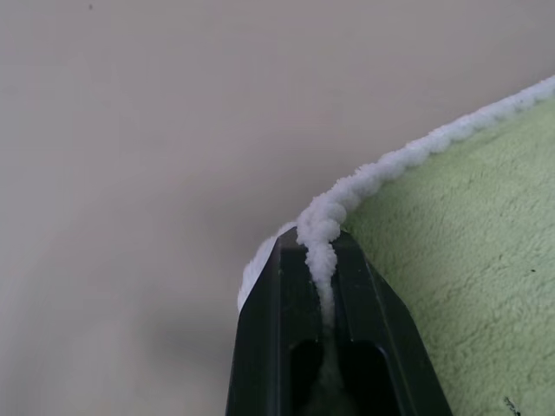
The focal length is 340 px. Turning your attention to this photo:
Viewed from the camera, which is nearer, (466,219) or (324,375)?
(324,375)

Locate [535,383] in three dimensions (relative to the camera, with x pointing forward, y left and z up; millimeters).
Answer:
(75, -58, -39)

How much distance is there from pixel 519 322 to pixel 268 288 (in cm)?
6.4

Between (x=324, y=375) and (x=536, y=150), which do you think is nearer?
(x=324, y=375)

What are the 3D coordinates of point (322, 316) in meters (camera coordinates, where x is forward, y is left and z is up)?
(0.067, -0.009, -0.021)

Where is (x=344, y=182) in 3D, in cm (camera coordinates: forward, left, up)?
(9.7, -1.9, 0.8)

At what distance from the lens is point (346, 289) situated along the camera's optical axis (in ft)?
0.211

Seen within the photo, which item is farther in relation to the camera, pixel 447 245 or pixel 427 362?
pixel 447 245

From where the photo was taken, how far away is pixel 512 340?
8.0cm

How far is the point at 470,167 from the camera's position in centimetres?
10.6

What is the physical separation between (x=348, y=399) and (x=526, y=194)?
8.3cm

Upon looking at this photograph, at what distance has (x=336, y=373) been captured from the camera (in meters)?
0.068

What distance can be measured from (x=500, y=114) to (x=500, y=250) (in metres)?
0.053

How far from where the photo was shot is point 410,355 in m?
0.058

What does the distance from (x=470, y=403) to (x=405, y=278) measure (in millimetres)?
30

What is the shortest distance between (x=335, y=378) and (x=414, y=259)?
40mm

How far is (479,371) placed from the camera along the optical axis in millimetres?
77

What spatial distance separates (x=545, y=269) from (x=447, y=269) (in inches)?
1.07

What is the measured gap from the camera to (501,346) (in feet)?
0.260

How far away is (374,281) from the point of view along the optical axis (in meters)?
0.067

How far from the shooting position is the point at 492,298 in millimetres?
85
